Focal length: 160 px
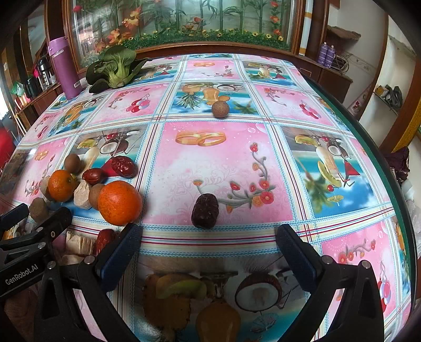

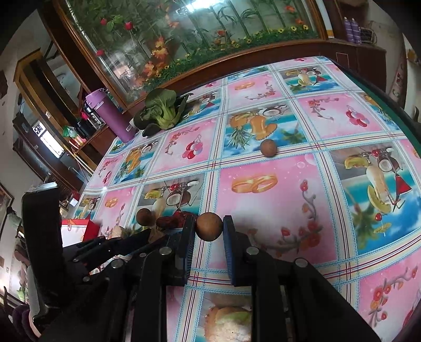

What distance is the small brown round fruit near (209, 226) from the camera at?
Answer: The depth is 10.9 cm.
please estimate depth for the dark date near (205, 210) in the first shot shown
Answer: About 10.8 cm from the camera.
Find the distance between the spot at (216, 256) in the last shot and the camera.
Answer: Maybe 14.8 cm.
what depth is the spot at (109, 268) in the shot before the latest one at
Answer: Close to 6.1 cm.
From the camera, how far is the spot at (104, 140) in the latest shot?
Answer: Depth: 138.0 cm.
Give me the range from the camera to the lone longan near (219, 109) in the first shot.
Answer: Estimated at 18.0 cm.
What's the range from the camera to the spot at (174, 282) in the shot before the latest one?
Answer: Its depth is about 9.1 cm.
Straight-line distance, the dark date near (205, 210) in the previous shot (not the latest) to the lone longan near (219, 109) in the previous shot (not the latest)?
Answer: About 12.6 cm.
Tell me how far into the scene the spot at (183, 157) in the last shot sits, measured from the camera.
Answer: Approximately 27.9 cm.
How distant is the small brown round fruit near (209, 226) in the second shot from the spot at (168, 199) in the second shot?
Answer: About 13.2 cm, straight-line.
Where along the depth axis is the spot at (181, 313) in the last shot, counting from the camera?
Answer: 11.8 cm from the camera.
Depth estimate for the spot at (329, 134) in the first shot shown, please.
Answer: I'd say 19.1 cm.
